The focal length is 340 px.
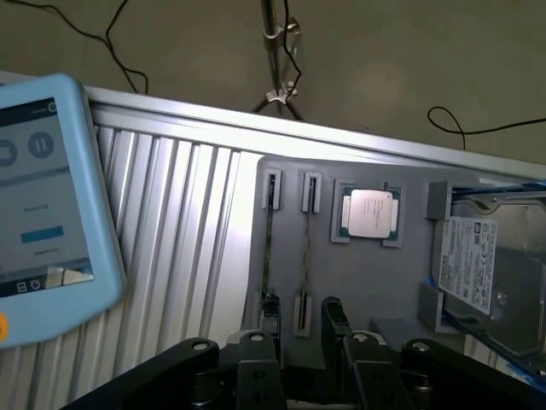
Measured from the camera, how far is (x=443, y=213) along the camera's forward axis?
27.7 centimetres

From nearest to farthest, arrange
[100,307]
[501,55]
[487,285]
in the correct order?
[487,285], [100,307], [501,55]

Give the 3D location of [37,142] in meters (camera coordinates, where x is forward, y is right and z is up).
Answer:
(0.293, -0.207, 0.059)

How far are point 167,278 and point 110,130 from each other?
0.515ft

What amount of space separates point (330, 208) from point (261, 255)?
0.078 metres

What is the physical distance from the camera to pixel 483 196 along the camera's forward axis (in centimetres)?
23.7

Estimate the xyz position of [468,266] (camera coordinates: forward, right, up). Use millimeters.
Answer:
(241, 142, -41)

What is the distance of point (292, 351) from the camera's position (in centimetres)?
31.1

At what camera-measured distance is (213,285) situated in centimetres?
33.2

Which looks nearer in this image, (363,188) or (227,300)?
(363,188)

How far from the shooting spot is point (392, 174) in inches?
12.15

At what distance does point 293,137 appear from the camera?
1.069ft

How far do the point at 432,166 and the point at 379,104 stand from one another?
935 millimetres

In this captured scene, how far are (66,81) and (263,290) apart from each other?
252 mm

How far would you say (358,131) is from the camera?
32.1cm

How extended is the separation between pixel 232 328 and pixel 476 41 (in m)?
1.332

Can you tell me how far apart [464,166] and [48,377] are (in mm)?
462

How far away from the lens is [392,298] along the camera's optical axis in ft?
1.017

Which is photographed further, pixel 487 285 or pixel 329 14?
pixel 329 14

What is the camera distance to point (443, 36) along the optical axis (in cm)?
117.0

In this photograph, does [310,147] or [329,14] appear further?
[329,14]

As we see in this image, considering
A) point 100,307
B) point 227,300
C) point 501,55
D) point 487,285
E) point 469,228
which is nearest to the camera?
point 487,285

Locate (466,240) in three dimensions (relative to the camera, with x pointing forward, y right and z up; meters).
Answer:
(0.247, 0.144, -0.023)
